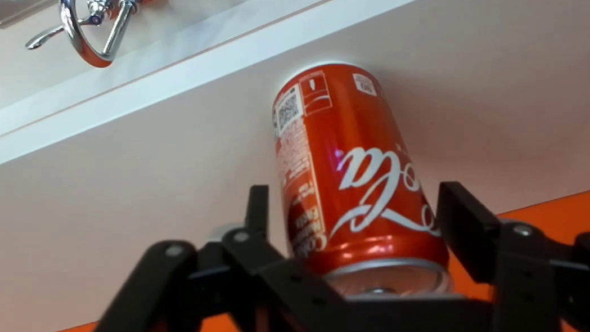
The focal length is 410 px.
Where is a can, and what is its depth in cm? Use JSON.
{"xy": [345, 125], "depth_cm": 16.3}
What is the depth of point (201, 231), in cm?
28.6
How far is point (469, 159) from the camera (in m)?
0.255
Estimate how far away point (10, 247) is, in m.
0.281
